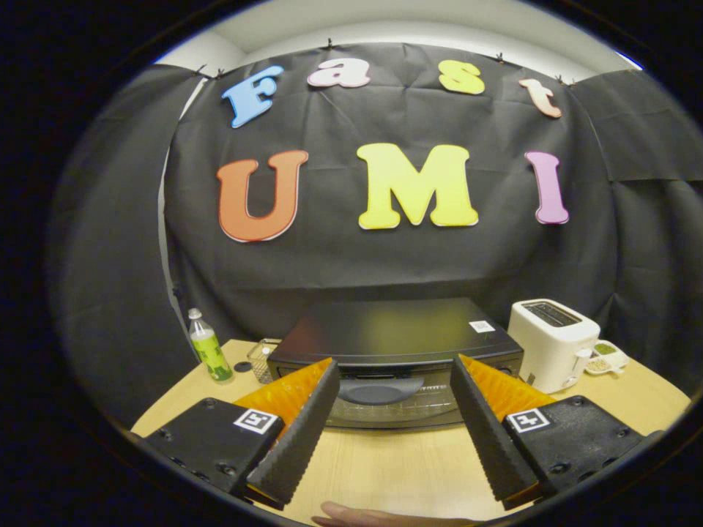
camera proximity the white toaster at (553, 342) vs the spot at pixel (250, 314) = white toaster at (553, 342)
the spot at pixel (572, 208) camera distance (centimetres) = 55.4
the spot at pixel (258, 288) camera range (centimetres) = 66.4
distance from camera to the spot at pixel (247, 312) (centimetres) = 67.8
